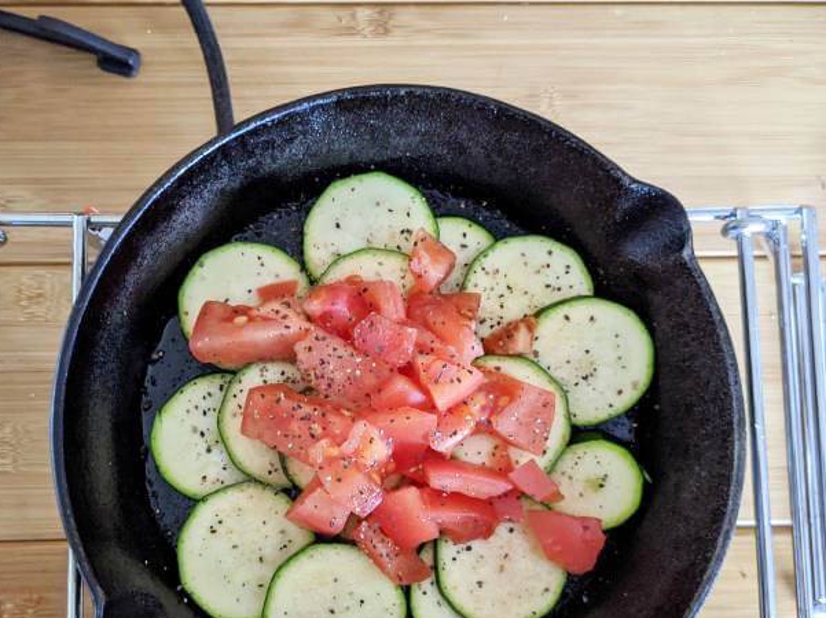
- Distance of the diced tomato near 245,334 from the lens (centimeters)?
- about 41.3 cm
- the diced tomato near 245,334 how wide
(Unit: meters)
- about 0.019 m
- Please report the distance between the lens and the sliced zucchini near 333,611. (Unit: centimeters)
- about 40.9 cm
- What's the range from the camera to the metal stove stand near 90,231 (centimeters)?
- about 44.4 cm
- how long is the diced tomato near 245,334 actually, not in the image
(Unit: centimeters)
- about 3.8 cm
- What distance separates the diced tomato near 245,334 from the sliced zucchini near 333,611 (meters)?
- about 0.092 m
